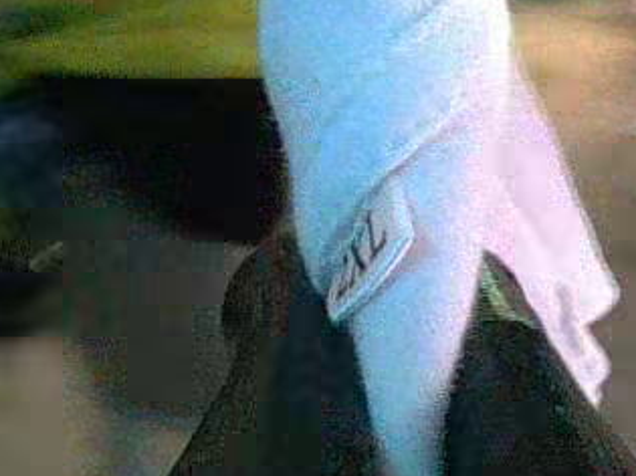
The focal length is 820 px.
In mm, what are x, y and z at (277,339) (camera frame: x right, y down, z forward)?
(-3, 8, 66)

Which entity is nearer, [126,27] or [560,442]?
[560,442]

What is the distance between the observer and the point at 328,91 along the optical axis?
2.76 inches

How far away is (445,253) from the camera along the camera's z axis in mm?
67

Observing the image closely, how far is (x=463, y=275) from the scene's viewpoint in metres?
0.067

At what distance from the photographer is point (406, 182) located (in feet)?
0.219

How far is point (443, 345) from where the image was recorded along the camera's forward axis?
6.6 cm

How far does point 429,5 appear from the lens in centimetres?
6.8

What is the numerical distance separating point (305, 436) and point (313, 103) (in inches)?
1.12

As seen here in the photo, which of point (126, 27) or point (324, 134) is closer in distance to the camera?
point (324, 134)

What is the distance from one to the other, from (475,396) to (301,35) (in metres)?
0.034

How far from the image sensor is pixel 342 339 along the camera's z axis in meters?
0.067

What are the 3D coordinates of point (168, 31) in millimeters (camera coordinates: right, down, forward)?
(-87, -120, 474)

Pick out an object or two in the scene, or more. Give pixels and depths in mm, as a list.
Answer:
- white collar [392, 99]: 67 mm

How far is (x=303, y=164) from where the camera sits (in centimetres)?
7.3

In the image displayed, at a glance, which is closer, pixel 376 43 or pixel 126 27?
pixel 376 43
